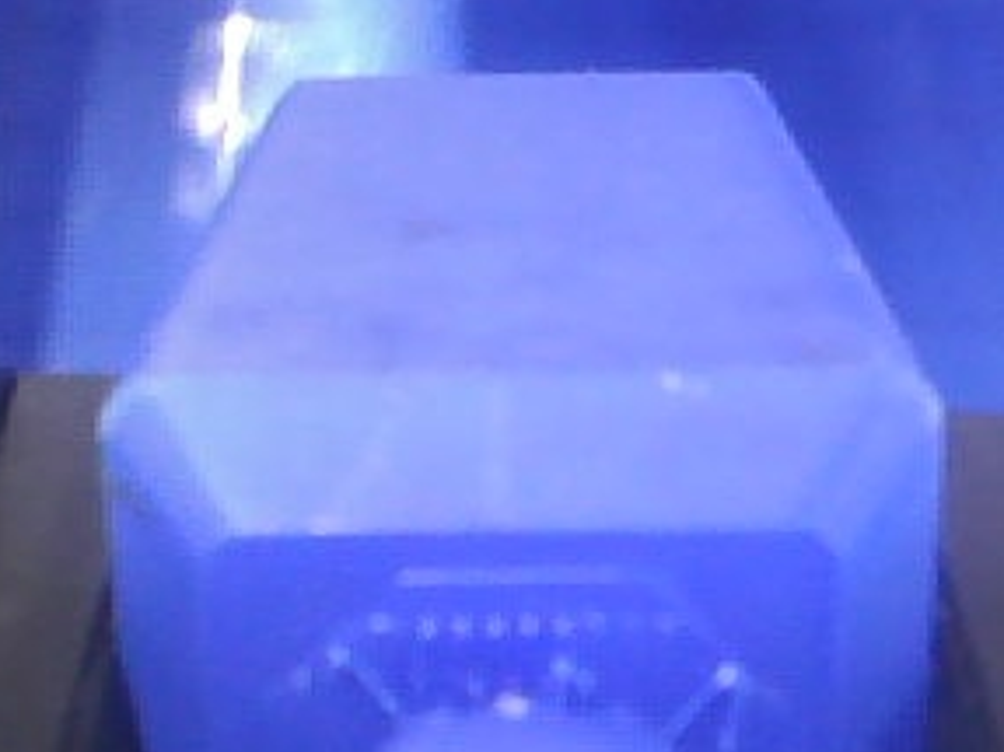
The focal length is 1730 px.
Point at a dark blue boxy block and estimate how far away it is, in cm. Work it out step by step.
Pixel: (526, 431)
Endpoints: (120, 568), (928, 568)
Apparent span = 928 - 120 = 808 px
True span ~ 4.0 cm
Depth = focal length * true span / apparent span = 1730 * 4.0 / 808 = 8.6 cm
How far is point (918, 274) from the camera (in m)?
0.42
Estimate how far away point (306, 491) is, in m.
0.08
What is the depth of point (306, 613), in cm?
8.0
